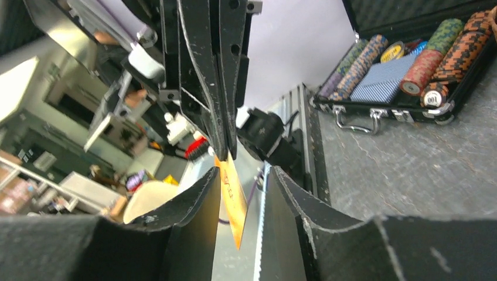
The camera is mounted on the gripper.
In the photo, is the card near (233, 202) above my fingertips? nope
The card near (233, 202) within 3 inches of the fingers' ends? yep
